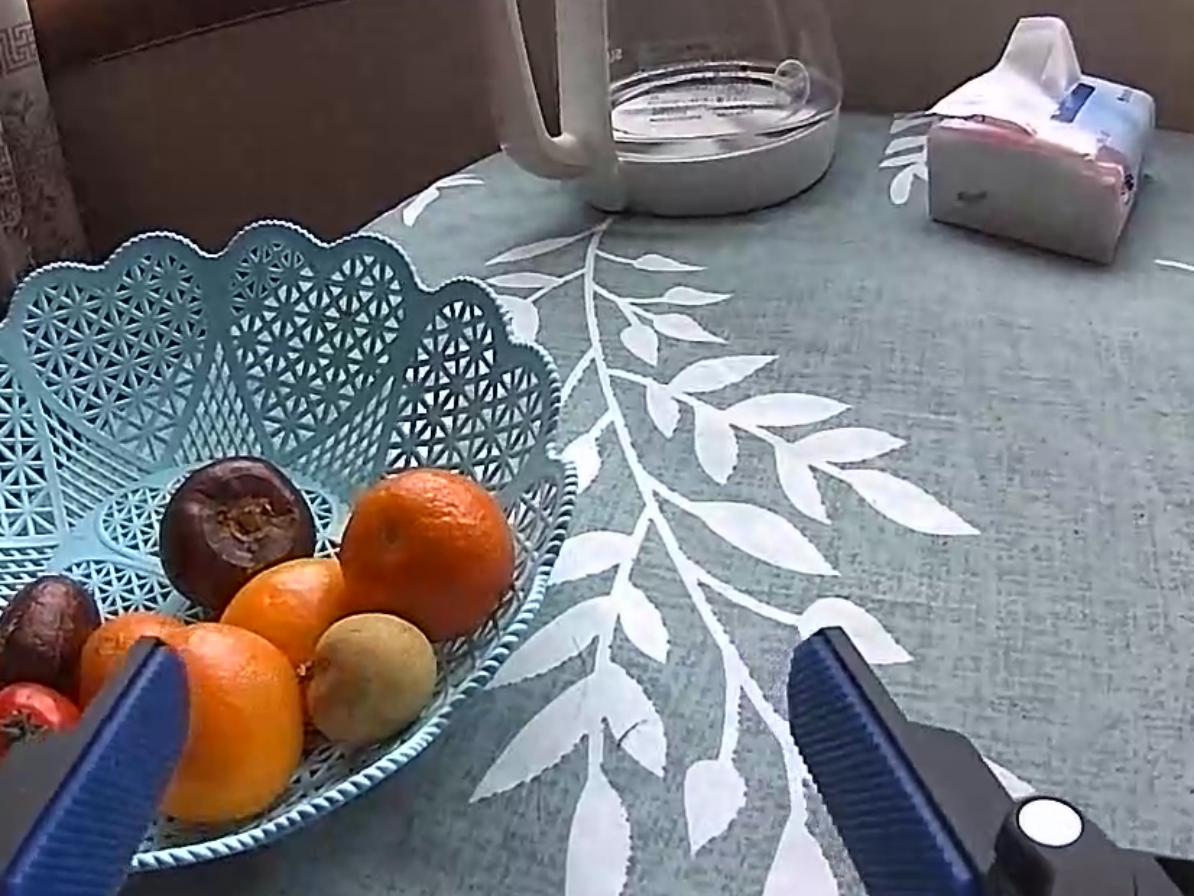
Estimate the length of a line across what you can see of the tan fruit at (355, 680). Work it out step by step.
True span ≈ 2.7 cm
Opposite edges: (306, 687), (435, 671)
Span in the image = √((435 - 306)² + (687 - 671)²) = 130 px
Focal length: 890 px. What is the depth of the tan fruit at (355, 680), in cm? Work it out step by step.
Depth = focal length × true span / span in the image = 890 × 2.7 / 130 = 18.5 cm
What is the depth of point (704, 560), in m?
0.230
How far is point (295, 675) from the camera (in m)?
0.176
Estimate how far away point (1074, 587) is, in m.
0.189
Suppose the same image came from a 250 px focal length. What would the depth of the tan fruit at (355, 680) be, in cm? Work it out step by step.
Depth = focal length × true span / span in the image = 250 × 2.7 / 130 = 5.2 cm
